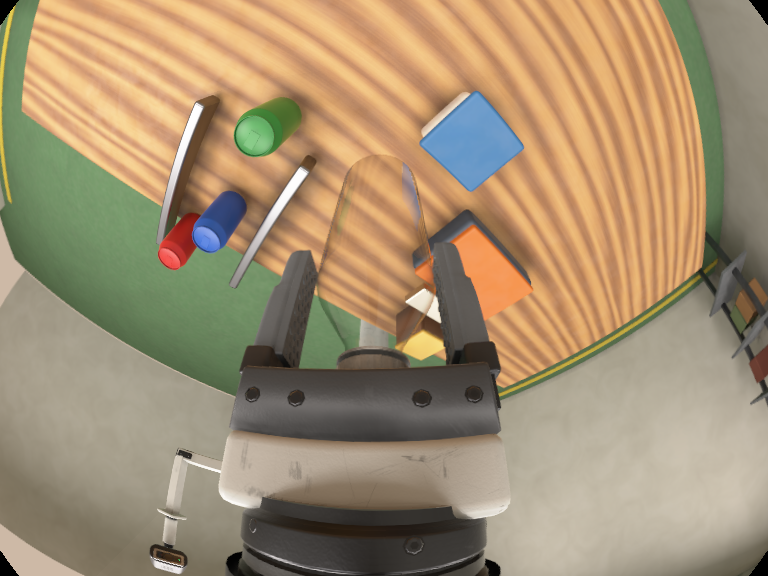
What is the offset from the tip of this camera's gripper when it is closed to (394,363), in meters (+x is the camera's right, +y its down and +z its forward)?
(0.009, 0.040, -0.032)

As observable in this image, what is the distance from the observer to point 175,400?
279.6cm

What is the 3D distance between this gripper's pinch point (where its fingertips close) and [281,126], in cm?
26.5

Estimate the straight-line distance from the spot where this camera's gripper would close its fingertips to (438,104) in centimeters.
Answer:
35.1

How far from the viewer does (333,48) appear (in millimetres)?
286

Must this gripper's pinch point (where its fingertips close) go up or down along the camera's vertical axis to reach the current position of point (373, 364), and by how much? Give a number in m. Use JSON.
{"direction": "down", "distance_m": 0.040}

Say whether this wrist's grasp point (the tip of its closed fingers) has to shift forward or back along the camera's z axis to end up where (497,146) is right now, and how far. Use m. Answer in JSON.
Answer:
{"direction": "forward", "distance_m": 0.188}

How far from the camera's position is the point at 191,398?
2.979 meters

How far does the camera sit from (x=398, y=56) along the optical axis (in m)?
0.297

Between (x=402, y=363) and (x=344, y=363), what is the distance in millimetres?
21

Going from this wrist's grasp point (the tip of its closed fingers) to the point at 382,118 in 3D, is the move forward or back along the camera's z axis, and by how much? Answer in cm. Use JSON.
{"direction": "forward", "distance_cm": 23.9}

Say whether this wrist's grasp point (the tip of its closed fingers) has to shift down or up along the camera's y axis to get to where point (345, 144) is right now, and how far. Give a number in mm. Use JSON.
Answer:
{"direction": "up", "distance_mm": 213}

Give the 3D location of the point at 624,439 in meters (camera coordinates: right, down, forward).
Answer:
(2.491, 1.569, 1.833)

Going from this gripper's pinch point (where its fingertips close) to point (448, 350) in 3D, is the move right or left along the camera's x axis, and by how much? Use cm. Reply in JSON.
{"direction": "right", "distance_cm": 2.8}

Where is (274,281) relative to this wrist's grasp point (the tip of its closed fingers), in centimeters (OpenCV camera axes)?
(-70.7, -2.9, 160.0)

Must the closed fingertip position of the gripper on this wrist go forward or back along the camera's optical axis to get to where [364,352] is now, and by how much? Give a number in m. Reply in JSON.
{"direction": "back", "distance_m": 0.030}

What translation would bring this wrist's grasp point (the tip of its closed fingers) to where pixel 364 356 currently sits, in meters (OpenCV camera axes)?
(-0.002, 0.038, -0.032)

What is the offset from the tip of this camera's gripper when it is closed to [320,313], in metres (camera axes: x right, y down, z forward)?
(-0.449, 0.196, 1.834)
